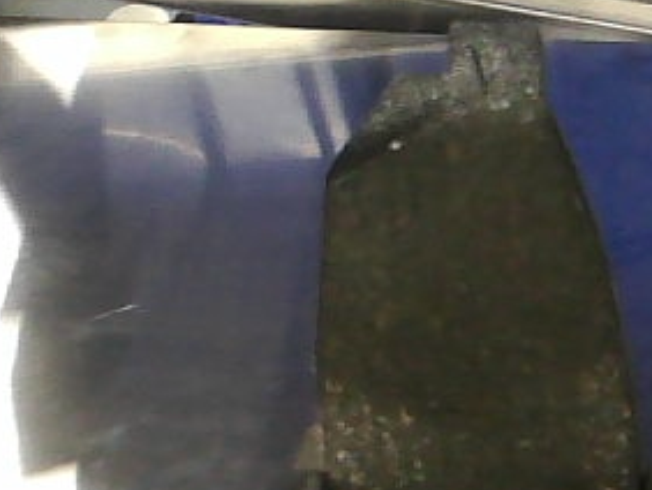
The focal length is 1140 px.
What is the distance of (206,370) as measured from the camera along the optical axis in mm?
468

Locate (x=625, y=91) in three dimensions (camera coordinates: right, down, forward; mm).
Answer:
(152, -79, 569)

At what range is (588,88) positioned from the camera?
1.888 feet

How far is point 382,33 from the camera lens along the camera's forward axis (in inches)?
25.53

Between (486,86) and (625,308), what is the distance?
13.70 inches

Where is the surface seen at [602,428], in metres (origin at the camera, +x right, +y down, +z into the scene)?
(0.029, 0.019, 0.117)

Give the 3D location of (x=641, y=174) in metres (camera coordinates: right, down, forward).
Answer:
(0.146, -0.033, 0.518)

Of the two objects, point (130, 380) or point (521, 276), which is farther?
point (130, 380)

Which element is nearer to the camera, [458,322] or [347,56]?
[458,322]

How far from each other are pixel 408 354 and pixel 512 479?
1.7 cm

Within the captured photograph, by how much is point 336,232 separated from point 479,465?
0.029 m

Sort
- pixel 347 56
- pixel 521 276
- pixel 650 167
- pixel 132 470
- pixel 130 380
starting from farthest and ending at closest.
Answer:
pixel 347 56 > pixel 650 167 > pixel 130 380 > pixel 132 470 > pixel 521 276

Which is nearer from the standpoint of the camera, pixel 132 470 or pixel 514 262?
pixel 514 262

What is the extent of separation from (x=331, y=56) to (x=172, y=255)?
0.171 m

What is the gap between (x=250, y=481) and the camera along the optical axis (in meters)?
0.422

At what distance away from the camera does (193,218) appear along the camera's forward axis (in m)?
0.547

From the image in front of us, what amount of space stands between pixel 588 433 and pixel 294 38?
562 millimetres

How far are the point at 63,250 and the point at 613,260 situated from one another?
0.250 m

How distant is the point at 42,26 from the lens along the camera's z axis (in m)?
0.716

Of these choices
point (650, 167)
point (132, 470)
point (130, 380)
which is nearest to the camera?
point (132, 470)

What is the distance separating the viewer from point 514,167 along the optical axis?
0.123 metres

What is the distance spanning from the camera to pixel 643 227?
0.491m

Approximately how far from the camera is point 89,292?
20.40 inches
